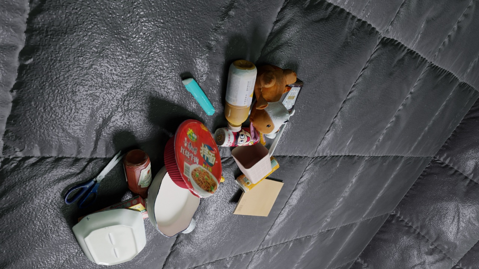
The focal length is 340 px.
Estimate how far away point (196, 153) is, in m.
0.81
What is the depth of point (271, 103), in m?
0.84
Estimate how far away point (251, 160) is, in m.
1.01
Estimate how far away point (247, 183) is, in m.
1.10
